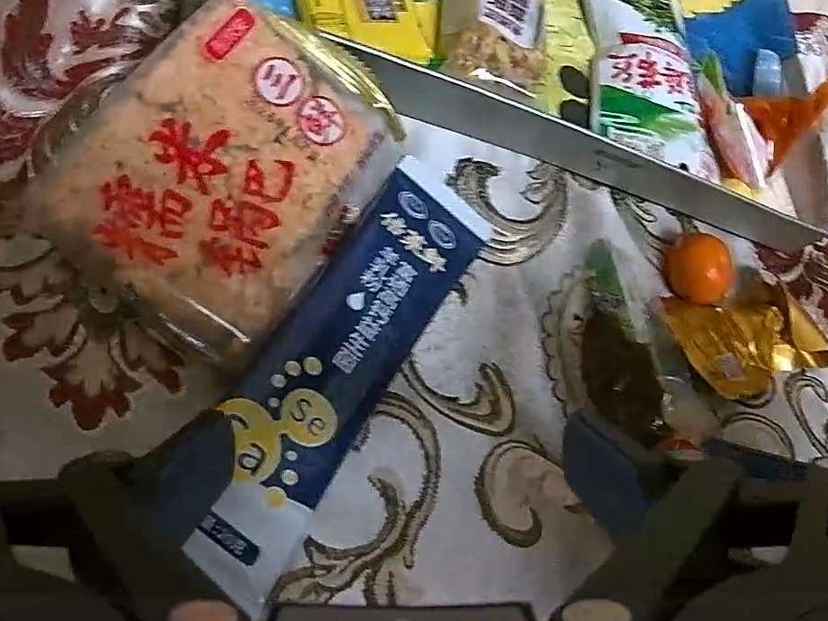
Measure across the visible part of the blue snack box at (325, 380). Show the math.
Physical span ≈ 3.4 cm
Edges: (265, 344), (371, 409)
Apparent span = √((371 − 265)² + (409 − 344)²) = 124 px
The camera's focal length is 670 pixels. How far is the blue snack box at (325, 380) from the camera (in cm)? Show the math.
Depth = focal length × physical span ÷ apparent span = 670 × 3.4 ÷ 124 = 18.4 cm
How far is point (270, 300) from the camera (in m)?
0.19
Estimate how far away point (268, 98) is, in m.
0.20
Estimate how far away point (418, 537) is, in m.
0.18
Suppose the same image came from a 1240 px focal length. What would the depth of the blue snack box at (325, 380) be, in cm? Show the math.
Depth = focal length × physical span ÷ apparent span = 1240 × 3.4 ÷ 124 = 34.0 cm
